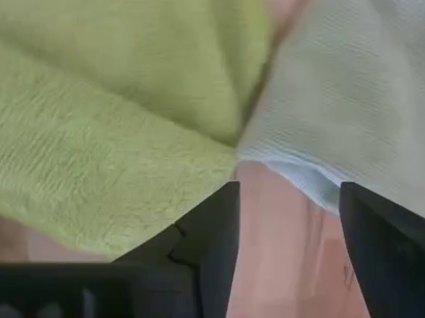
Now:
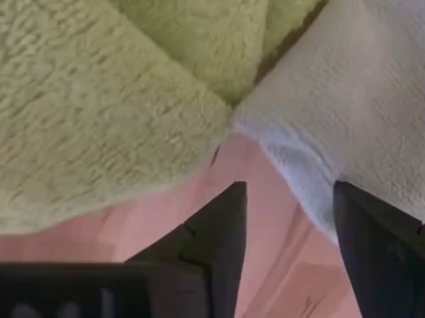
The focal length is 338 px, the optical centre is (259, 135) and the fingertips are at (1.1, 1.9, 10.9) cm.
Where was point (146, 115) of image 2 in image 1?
[181, 166]
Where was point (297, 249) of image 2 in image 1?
[319, 231]
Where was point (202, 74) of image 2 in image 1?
[206, 129]
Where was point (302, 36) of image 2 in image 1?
[263, 90]
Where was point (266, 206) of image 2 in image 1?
[282, 203]
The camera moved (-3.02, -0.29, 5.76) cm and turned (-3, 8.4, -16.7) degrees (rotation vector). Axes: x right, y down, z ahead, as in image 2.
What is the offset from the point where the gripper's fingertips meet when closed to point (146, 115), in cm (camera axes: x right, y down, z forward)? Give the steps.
Match in image 1: (181, 166)
Lens distortion: small
Without the rotation = (181, 166) rotated by (3, -8.4, 16.7) degrees = (124, 117)
Parallax in x = 124 - 146 = -22 px
Pixels from centre = 124 - 259 = -135 px
Depth = (focal length × move right - pixels from centre × move ahead) / parallax = (338 × (-3.02) - (-135) × 5.76) / (-22) = (-1020.76 - (-777.6)) / (-22) = -243.16 / (-22) = 11.1 cm
Right of the camera = (x - centre x) × depth / focal length = (146 - 259) × 11.1 / 338 = -3.7 cm
Down from the camera = (y - centre y) × depth / focal length = (115 - 135) × 11.1 / 338 = -0.7 cm
From the fingertips = (right, down, depth) - fingertips = (-3.7, -0.7, 11.1) - (1.1, 1.9, 10.9) = (-4.8, -2.6, 0.2) cm
Would closing now pinch that exact spot? no
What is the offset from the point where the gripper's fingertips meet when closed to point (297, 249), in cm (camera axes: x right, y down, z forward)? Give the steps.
Match in image 1: (319, 231)
Lens distortion: small
Without the rotation = (319, 231) rotated by (3, -8.4, 16.7) degrees = (242, 217)
Parallax in x = 242 - 297 = -55 px
Pixels from centre = 242 - 259 = -17 px
Depth = (focal length × move right - pixels from centre × move ahead) / parallax = (338 × (-3.02) - (-17) × 5.76) / (-55) = (-1020.76 - (-97.92)) / (-55) = -922.84 / (-55) = 16.8 cm
Right of the camera = (x - centre x) × depth / focal length = (297 - 259) × 16.8 / 338 = 1.9 cm
Down from the camera = (y - centre y) × depth / focal length = (249 - 135) × 16.8 / 338 = 5.7 cm
From the fingertips = (right, down, depth) - fingertips = (1.9, 5.7, 16.8) - (1.1, 1.9, 10.9) = (0.8, 3.8, 5.9) cm
Would closing now pinch that exact spot? no
